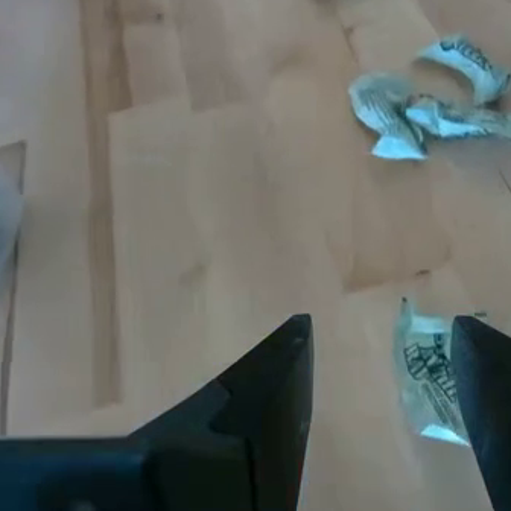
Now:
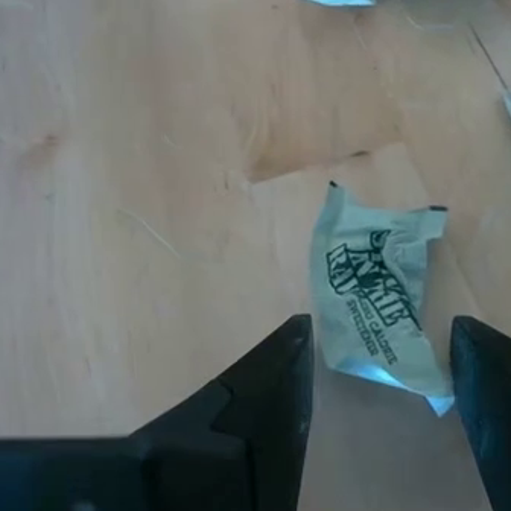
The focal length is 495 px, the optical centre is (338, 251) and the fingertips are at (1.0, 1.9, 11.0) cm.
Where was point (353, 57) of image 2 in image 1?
[413, 196]
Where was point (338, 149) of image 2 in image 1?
[406, 269]
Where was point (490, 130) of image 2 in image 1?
out of view
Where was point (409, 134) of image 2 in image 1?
[457, 257]
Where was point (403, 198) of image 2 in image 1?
[455, 308]
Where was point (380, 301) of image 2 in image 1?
[445, 384]
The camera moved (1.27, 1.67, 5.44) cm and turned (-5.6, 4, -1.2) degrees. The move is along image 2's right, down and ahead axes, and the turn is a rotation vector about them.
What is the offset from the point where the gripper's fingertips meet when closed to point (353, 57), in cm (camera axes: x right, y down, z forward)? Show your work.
In image 1: (413, 196)
Lens distortion: small
Corrected for the turn = (413, 196) rotated by (5.6, -4, 1.2) degrees = (380, 148)
Shift in y = 148 − 57 = 91 px
Pixels from centre = 148 − 251 = -103 px
Depth = (focal length × move down − pixels from centre × move ahead) ÷ shift = (495 × 1.67 − (-103) × 5.44) ÷ 91 = (826.65 − (-560.32)) ÷ 91 = 1386.97 ÷ 91 = 15.2 cm
Right of the camera = (x − centre x) × depth ÷ focal length = (353 − 338) × 15.2 ÷ 495 = 0.5 cm
Down from the camera = (y − centre y) × depth ÷ focal length = (57 − 251) × 15.2 ÷ 495 = -6.0 cm
Offset = (right, down, depth) − fingertips = (0.5, -6.0, 15.2) − (1.0, 1.9, 11.0) = (-0.5, -7.9, 4.2) cm
Between the fingers? no
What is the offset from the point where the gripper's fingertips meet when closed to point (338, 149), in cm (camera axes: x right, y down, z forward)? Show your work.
In image 1: (406, 269)
Lens distortion: small
Corrected for the turn = (406, 269) rotated by (5.6, -4, 1.2) degrees = (371, 222)
Shift in y = 222 − 149 = 73 px
Pixels from centre = 222 − 251 = -29 px
Depth = (focal length × move down − pixels from centre × move ahead) ÷ shift = (495 × 1.67 − (-29) × 5.44) ÷ 73 = (826.65 − (-157.76)) ÷ 73 = 984.41 ÷ 73 = 13.5 cm
Right of the camera = (x − centre x) × depth ÷ focal length = (338 − 338) × 13.5 ÷ 495 = 0.0 cm
Down from the camera = (y − centre y) × depth ÷ focal length = (149 − 251) × 13.5 ÷ 495 = -2.8 cm
Offset = (right, down, depth) − fingertips = (0.0, -2.8, 13.5) − (1.0, 1.9, 11.0) = (-1.0, -4.7, 2.5) cm
Between the fingers? no
